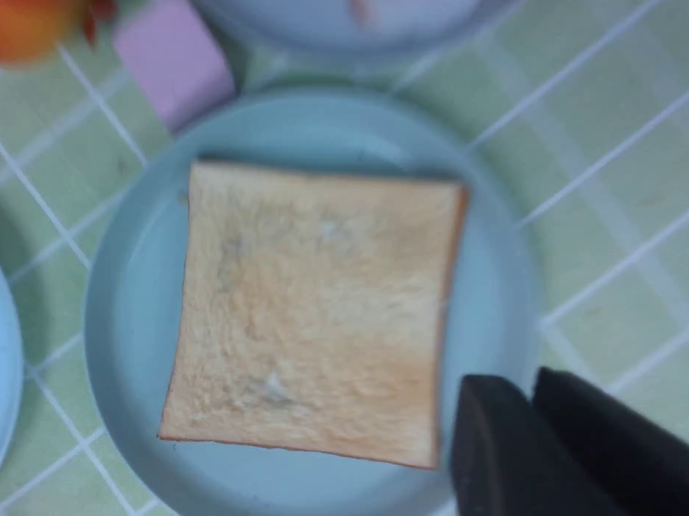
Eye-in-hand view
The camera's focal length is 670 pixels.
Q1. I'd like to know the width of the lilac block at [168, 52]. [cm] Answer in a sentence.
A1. The lilac block at [168, 52] is approximately 3.5 cm in width.

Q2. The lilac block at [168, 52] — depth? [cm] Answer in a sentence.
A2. The lilac block at [168, 52] is at a depth of 26.4 cm.

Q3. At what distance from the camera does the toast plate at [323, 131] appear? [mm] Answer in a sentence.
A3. The z-distance from the camera to the toast plate at [323, 131] is 292 mm.

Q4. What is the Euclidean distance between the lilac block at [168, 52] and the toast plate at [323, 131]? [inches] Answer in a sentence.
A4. A string stretched from the lilac block at [168, 52] to the toast plate at [323, 131] would measure 2.9 in.

